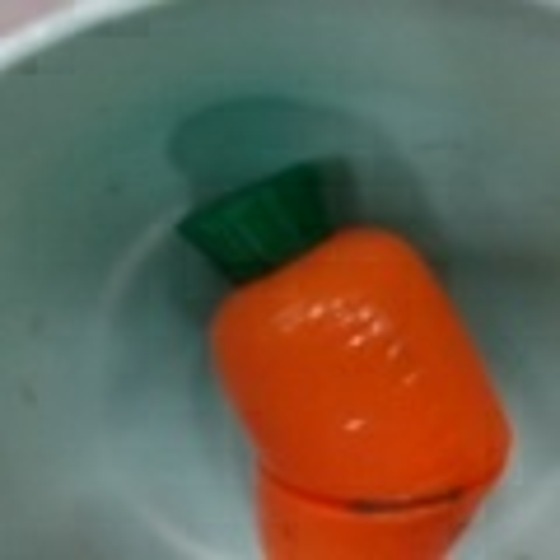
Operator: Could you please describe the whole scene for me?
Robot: A shiny orange toy carrot with a green top is lying inside a pale, rounded container. The picture is a little blurry, and the carrot's lower part runs out of view at the bottom edge. A dark shadow falls on the container's inner surface near the green top.
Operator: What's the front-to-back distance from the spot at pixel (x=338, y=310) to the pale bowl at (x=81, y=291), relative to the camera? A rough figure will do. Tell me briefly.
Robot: Approximately 2 centimetres.
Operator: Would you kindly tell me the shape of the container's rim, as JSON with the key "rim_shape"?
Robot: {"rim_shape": "curved"}
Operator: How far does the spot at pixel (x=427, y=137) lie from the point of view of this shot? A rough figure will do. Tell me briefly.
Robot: Somewhere near 10 centimetres.
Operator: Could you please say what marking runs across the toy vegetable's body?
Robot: A dark seam line runs across its body.
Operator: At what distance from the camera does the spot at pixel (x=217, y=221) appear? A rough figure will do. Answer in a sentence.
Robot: I'd estimate 9 centimetres.
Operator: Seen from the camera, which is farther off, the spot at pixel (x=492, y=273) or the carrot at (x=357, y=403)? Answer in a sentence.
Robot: The spot at pixel (x=492, y=273) is farther.
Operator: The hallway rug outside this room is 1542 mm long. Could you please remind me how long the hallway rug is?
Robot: 1542 mm
